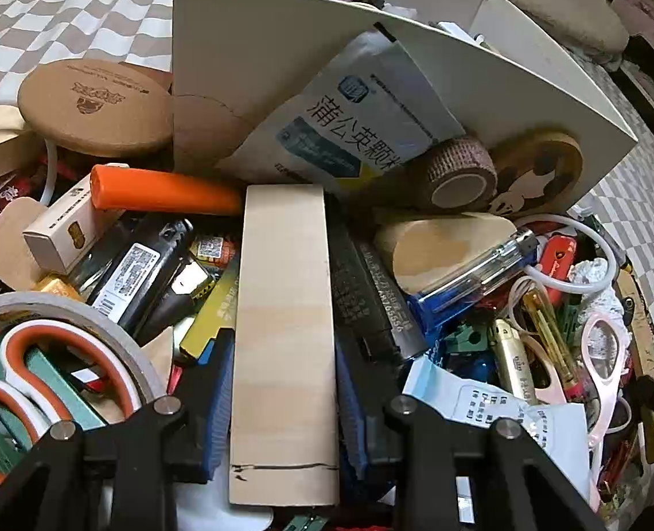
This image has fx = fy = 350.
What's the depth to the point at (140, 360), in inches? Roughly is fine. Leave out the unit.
4
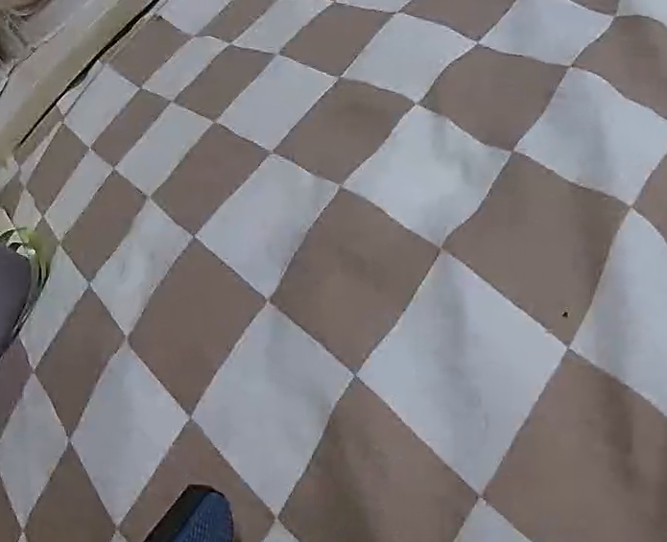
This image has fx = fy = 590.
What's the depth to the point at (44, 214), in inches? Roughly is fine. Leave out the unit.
10
